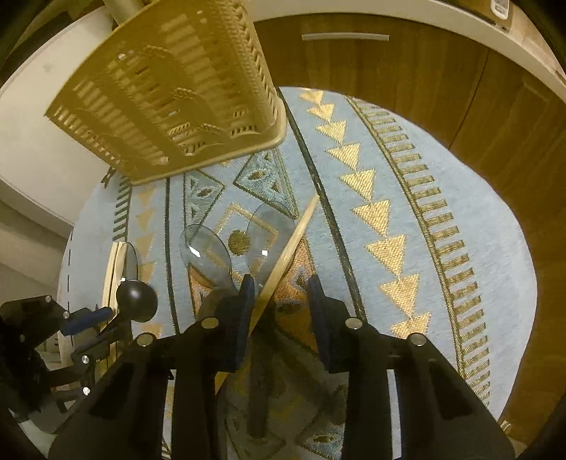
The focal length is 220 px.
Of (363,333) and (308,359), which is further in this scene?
(308,359)

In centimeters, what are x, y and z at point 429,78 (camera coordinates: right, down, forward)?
(28.6, -29.3, 26.8)

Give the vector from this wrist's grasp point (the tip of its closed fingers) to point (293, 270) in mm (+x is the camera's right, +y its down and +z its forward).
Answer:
(6, -11, 10)

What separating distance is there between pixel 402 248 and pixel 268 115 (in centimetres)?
13.4

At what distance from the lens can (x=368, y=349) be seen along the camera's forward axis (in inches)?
2.46

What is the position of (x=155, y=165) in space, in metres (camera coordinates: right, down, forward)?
(-0.121, -0.063, 0.179)

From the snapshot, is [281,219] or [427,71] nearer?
[281,219]

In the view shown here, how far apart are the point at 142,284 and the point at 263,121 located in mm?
162

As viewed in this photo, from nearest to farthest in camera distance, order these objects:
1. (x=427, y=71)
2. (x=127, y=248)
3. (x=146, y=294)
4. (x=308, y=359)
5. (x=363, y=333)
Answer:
(x=363, y=333) → (x=308, y=359) → (x=146, y=294) → (x=127, y=248) → (x=427, y=71)

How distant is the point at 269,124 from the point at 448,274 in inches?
6.70

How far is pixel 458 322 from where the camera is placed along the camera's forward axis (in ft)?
0.329

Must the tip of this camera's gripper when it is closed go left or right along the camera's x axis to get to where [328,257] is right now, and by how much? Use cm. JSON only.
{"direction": "right", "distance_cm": 2.9}

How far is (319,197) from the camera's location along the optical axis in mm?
151

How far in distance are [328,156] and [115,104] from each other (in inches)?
6.60

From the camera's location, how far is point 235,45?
87mm

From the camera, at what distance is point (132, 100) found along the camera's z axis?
0.103 m

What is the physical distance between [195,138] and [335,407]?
0.721ft

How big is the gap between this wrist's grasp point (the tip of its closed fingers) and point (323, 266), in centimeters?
2.9

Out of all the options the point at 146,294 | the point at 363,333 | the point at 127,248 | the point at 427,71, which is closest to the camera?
the point at 363,333

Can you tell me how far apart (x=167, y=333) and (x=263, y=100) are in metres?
0.189

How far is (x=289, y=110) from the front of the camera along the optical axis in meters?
0.186

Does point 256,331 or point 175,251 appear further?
point 175,251

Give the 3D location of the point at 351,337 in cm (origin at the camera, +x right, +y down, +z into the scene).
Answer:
(2.6, 4.0, 7.1)

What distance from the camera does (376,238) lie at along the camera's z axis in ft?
0.435

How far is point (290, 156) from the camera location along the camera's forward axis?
6.60 inches

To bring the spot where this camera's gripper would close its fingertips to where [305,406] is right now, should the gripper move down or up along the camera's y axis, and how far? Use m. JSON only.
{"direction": "down", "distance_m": 0.077}

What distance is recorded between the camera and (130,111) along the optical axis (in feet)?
0.365
